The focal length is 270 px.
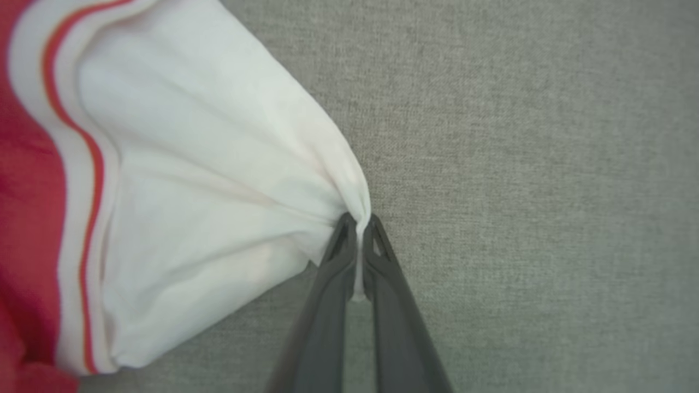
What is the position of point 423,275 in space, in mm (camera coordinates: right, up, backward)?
(28, -31, -100)

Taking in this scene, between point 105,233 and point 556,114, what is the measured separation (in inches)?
6.73

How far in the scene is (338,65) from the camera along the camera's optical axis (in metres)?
0.10

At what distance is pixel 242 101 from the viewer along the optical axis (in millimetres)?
89

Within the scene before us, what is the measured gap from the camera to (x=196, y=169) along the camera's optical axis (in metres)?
0.09

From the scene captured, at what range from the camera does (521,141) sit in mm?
103

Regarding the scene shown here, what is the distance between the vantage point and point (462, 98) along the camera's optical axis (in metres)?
0.10

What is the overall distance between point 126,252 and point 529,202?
0.15 m

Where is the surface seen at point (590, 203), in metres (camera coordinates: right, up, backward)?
(0.099, -0.004, -0.106)

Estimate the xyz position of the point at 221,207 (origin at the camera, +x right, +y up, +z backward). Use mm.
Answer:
(-42, -4, -90)

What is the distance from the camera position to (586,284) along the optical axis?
4.20 inches

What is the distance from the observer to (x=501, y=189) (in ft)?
0.34

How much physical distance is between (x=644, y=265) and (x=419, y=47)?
0.436 feet

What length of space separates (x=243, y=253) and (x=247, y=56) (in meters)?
0.07

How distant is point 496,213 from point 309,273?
2.92 inches

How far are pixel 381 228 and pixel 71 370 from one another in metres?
0.12

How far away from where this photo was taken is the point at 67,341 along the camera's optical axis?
0.290 feet

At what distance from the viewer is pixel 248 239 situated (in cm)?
9.0

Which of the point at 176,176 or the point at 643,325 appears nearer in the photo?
the point at 176,176
